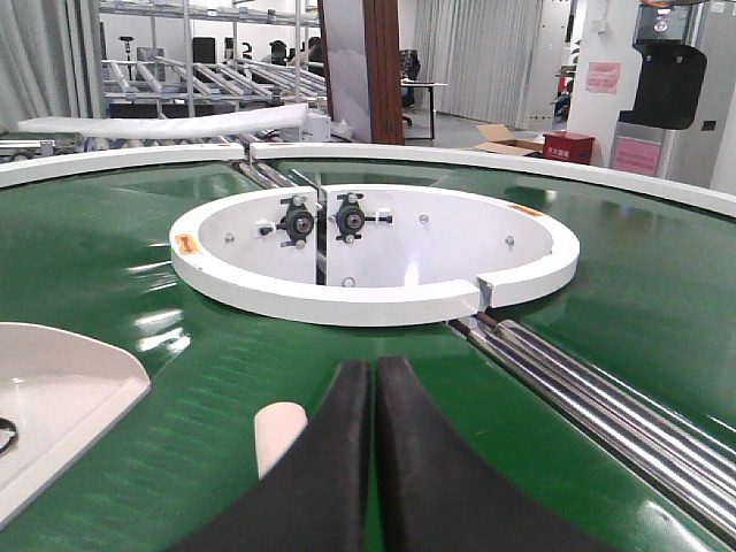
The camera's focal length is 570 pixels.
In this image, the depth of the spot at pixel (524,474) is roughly 44.9cm.
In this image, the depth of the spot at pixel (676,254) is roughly 98.4cm.
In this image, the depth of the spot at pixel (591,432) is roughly 50.3cm.
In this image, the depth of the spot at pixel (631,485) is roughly 44.1cm.
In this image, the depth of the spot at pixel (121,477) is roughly 42.6cm.
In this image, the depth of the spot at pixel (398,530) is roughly 7.9cm.
